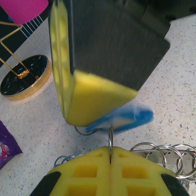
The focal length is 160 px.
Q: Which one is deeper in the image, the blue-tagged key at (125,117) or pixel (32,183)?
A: Pixel (32,183).
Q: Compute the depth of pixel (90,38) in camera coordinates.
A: 6.4 centimetres.
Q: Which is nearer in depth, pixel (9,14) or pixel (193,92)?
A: Pixel (193,92).
